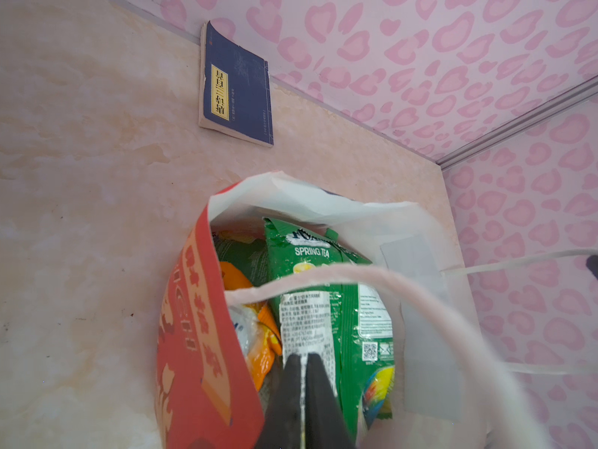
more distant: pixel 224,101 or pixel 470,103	pixel 470,103
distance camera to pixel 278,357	13cm
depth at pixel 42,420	23cm
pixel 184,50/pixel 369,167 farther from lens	pixel 369,167
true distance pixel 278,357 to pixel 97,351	24cm
